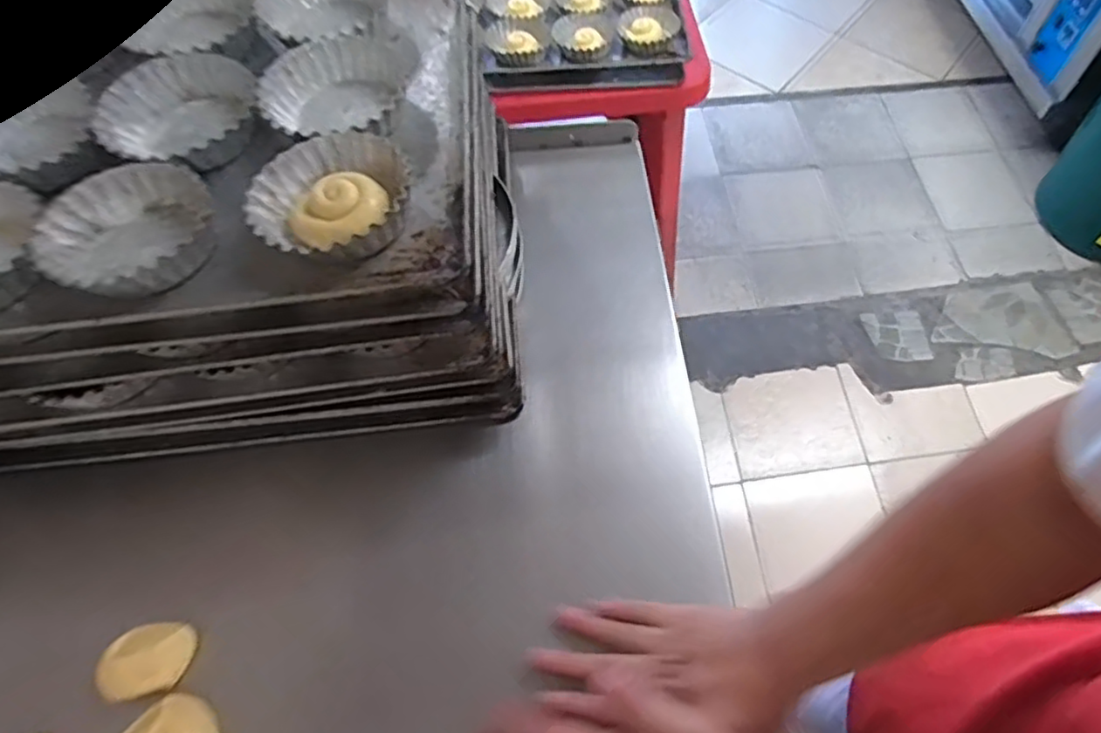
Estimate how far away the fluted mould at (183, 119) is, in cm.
44.4
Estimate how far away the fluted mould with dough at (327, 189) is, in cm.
40.2
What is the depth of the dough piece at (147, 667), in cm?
45.0
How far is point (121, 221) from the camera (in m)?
0.379
